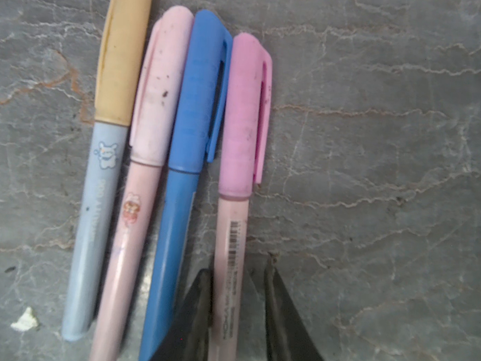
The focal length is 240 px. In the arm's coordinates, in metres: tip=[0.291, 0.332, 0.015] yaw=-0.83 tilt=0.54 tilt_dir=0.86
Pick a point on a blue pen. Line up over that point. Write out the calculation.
Blue pen: pixel (209, 49)
Going straight down, the gripper lands at: (232, 283)
Offset right in the image ≈ -0.007 m
Offset up in the image ≈ 0.085 m
Image right, in the arm's axes = (cos(yaw), sin(yaw)) = (cos(-0.83), sin(-0.83)) = (0.675, -0.738)
Image up, in the arm's axes = (-sin(yaw), cos(yaw)) = (0.738, 0.675)
Move = offset right * image right + offset up * image up = -0.007 * (0.675, -0.738) + 0.085 * (0.738, 0.675) = (0.058, 0.063) m
Target = tip + move = (0.291, 0.332) + (0.058, 0.063) = (0.349, 0.395) m
Length of the move = sqrt(0.058^2 + 0.063^2) = 0.086 m
Lined up before the move (within 0.02 m)? 0.086 >= 0.02, so no
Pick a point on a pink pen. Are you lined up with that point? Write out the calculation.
Pink pen: pixel (249, 88)
Going straight down, the gripper lands at: (232, 283)
Offset right in the image ≈ 0.007 m
Offset up in the image ≈ 0.071 m
Image right, in the arm's axes = (cos(yaw), sin(yaw)) = (cos(-0.83), sin(-0.83)) = (0.675, -0.738)
Image up, in the arm's axes = (-sin(yaw), cos(yaw)) = (0.738, 0.675)
Move = offset right * image right + offset up * image up = 0.007 * (0.675, -0.738) + 0.071 * (0.738, 0.675) = (0.057, 0.043) m
Target = tip + move = (0.291, 0.332) + (0.057, 0.043) = (0.348, 0.375) m
Length of the move = sqrt(0.057^2 + 0.043^2) = 0.071 m
Lined up (within 0.02 m)? 0.071 >= 0.02, so no
